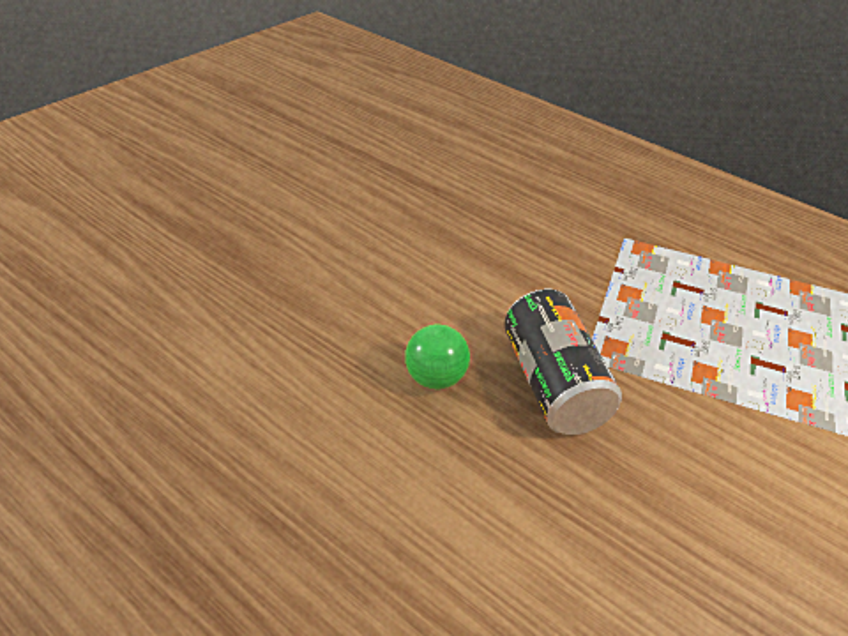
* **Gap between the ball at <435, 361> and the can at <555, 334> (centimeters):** 4.2 cm
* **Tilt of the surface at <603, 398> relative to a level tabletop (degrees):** 89°
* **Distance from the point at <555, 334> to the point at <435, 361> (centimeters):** 10.4 cm
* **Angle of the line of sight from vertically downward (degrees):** 47°
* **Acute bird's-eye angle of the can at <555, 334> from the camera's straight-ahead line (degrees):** 15°
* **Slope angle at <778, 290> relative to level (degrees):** 0°
